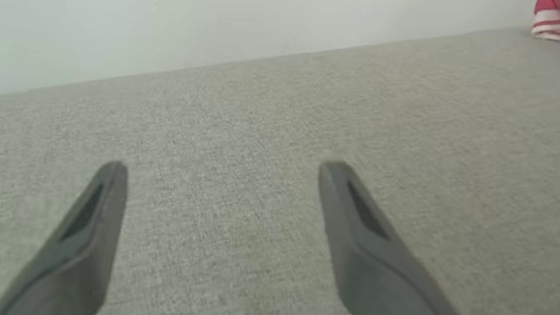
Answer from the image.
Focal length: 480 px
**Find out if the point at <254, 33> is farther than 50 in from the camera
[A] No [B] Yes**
A

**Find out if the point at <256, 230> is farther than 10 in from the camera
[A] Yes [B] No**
B

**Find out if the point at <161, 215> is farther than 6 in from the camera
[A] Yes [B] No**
A

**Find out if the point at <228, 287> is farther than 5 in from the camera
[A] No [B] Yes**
B

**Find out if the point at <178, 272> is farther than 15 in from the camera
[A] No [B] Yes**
A

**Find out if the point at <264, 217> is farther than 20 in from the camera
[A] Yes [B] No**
B

